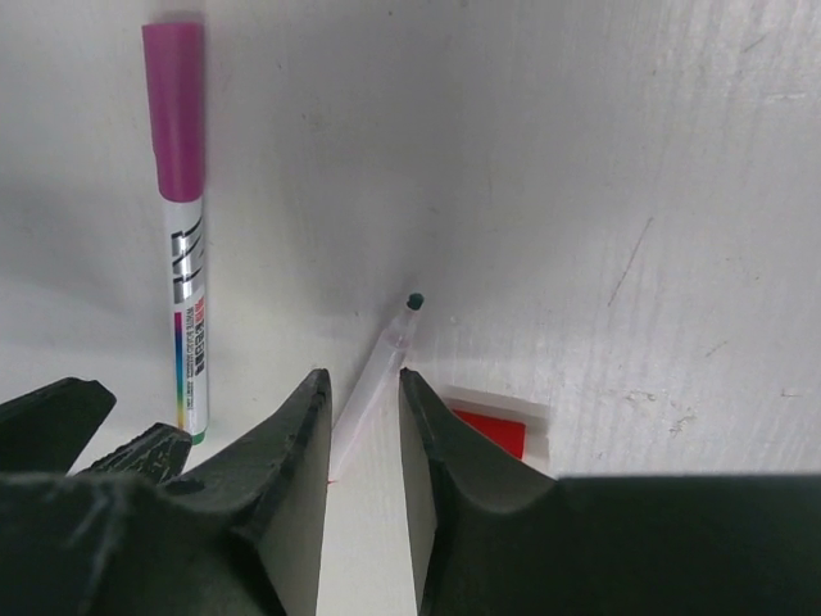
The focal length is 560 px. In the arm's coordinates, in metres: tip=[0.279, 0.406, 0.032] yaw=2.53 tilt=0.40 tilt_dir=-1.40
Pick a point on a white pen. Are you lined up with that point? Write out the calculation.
White pen: pixel (395, 340)
Going straight down, the gripper lands at: (378, 353)
Offset right in the picture ≈ 0.005 m
Offset up in the picture ≈ 0.005 m
Picture right, in the arm's axes = (cos(yaw), sin(yaw)) = (cos(2.53), sin(2.53)) = (-0.819, 0.574)
Picture up, in the arm's axes = (-sin(yaw), cos(yaw)) = (-0.574, -0.819)
Move = offset right · picture right + offset up · picture up = 0.005 · (-0.819, 0.574) + 0.005 · (-0.574, -0.819) = (-0.007, -0.001) m
Goal = tip + move = (0.279, 0.406) + (-0.007, -0.001) = (0.272, 0.405) m
Length of the move = √((-0.007)² + (-0.001)²) = 0.007 m
Lined up (within 0.02 m)? 0.007 < 0.02, so yes
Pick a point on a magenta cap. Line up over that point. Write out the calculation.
Magenta cap: pixel (172, 39)
Going straight down, the gripper lands at: (378, 353)
Offset right in the picture ≈ -0.041 m
Offset up in the picture ≈ 0.081 m
Picture right, in the arm's axes = (cos(yaw), sin(yaw)) = (cos(2.53), sin(2.53)) = (-0.819, 0.574)
Picture up, in the arm's axes = (-sin(yaw), cos(yaw)) = (-0.574, -0.819)
Move = offset right · picture right + offset up · picture up = -0.041 · (-0.819, 0.574) + 0.081 · (-0.574, -0.819) = (-0.013, -0.090) m
Goal = tip + move = (0.279, 0.406) + (-0.013, -0.090) = (0.266, 0.316) m
Length of the move = √((-0.013)² + (-0.090)²) = 0.091 m
Lined up already (within 0.02 m)? 0.091 ≥ 0.02, so no
